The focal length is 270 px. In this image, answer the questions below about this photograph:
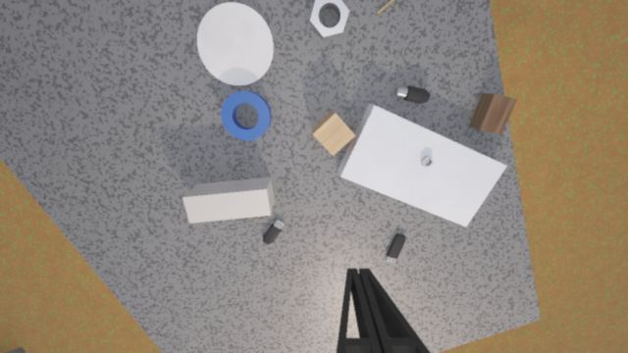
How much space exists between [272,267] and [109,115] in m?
0.303

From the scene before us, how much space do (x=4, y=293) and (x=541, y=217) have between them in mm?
3037

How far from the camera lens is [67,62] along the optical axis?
314 mm

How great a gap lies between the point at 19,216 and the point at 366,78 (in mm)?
1899

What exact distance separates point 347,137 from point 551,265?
195.0cm

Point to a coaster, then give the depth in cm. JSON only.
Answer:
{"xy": [235, 43], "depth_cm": 31.0}

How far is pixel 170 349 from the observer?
462mm

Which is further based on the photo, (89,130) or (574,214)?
(574,214)

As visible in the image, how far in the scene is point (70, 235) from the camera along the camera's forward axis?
0.386m

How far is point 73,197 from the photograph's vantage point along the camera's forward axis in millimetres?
367

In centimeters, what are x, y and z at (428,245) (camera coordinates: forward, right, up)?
(41.4, 17.8, -10.8)

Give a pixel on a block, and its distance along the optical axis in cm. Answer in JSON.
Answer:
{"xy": [333, 132], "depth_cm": 31.5}

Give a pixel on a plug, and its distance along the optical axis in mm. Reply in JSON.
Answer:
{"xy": [412, 94], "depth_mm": 323}

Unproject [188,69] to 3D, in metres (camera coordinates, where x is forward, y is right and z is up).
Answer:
(0.321, -0.151, 0.130)

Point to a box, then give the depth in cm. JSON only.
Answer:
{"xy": [402, 174], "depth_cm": 34.4}

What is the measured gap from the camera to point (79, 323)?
5.190 feet

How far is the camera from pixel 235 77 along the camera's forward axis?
32.2cm

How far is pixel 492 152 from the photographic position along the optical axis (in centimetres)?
36.9

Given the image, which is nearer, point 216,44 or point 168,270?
point 216,44

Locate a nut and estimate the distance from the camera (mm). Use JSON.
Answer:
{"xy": [430, 161], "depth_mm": 336}

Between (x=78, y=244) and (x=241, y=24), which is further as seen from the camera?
(x=78, y=244)

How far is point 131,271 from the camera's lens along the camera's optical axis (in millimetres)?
408
